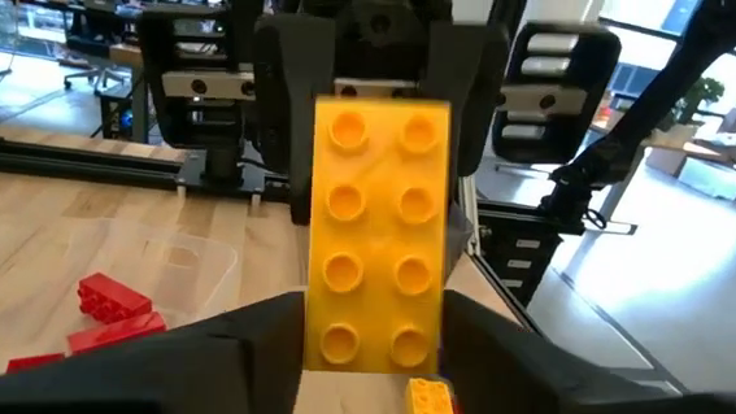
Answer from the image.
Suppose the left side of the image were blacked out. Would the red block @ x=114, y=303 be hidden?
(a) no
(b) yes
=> (b)
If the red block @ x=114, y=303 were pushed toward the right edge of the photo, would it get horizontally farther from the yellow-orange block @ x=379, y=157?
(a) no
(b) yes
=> (a)
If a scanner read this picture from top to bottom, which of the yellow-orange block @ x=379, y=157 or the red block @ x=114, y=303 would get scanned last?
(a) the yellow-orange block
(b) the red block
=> (b)
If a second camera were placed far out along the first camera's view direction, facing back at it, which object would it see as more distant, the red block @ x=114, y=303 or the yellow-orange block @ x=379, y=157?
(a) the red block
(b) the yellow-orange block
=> (b)
